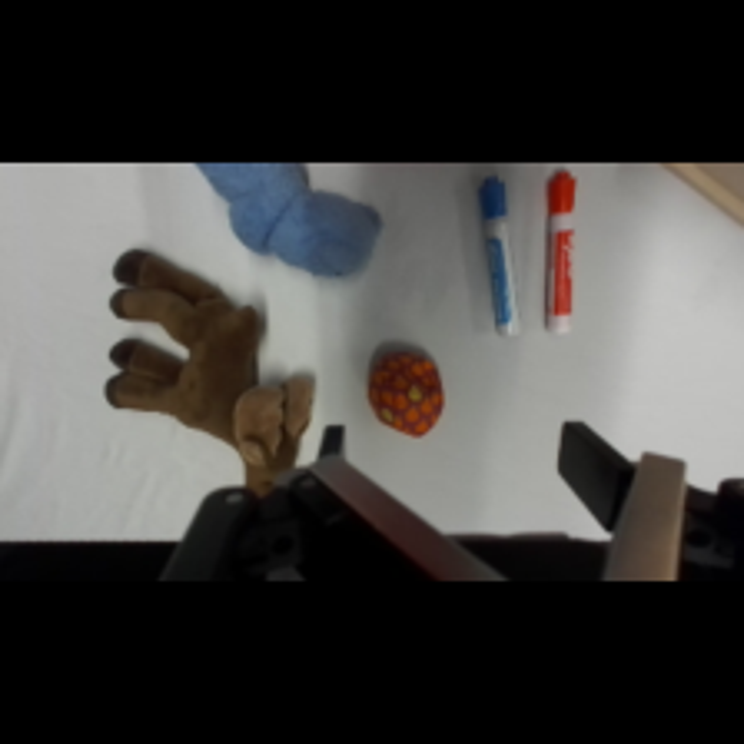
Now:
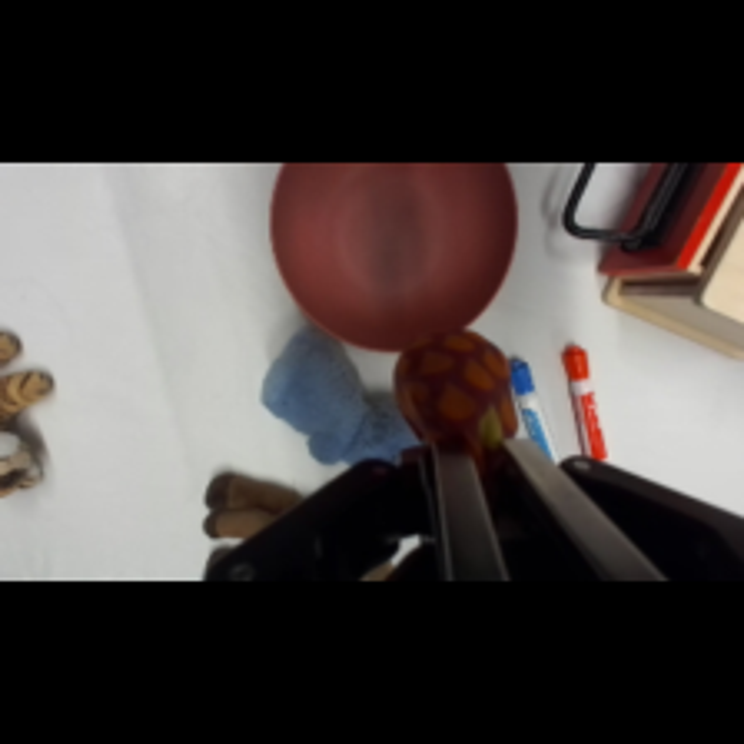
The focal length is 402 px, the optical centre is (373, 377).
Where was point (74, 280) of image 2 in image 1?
out of view
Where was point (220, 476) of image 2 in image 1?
[135, 251]
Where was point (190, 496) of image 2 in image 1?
[104, 275]
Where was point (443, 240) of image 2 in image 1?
out of view
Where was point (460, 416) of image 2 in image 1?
moved
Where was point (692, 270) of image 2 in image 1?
out of view
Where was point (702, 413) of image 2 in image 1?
[689, 287]
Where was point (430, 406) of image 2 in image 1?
moved
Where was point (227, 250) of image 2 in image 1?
out of view
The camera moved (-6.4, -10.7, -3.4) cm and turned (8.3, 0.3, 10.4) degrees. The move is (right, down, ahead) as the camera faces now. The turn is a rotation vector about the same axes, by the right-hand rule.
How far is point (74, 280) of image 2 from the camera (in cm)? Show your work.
In image 1: out of view, so can't triangulate
Estimated depth ≈ 33.6 cm
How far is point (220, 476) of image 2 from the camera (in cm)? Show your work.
In image 1: (135, 251)
Lens distortion: small
Corrected for the turn = (135, 251) rotated by (-8.3, -0.3, -10.4) degrees = (125, 356)
Disparity in y = 356 - 476 = -120 px
Pixels from centre = 356 - 377 = -21 px
Depth = (focal length · move down - pixels from centre · move ahead) / disparity = (402 · (-10.7) - (-21) · (-3.4)) / (-120) = (-4301.4 - 71.4) / (-120) = -4372.8 / (-120) = 36.4 cm
